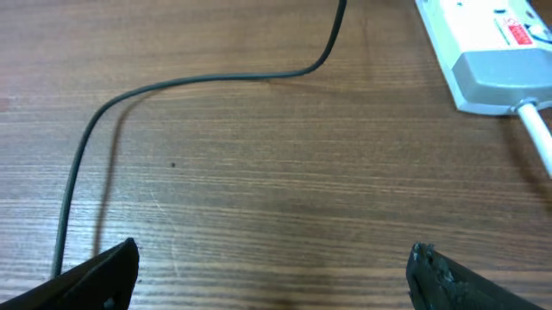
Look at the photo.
In the gripper frame, the vertical correction needed to align with the white adapter is 6.8 cm up.
Compared with the jaws, the white adapter is off to the right.
The approach-axis offset between the TCP and the white adapter is 12.0 cm.
